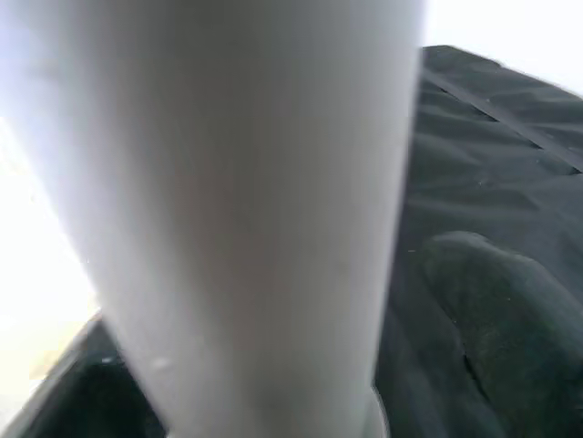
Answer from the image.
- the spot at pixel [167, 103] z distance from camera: 9 centimeters
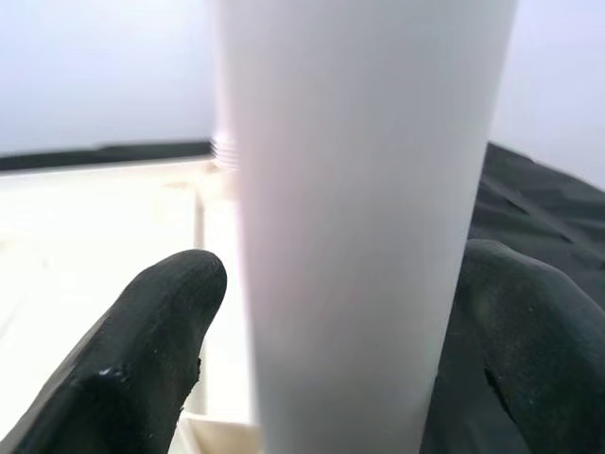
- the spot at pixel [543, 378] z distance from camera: 6 centimeters
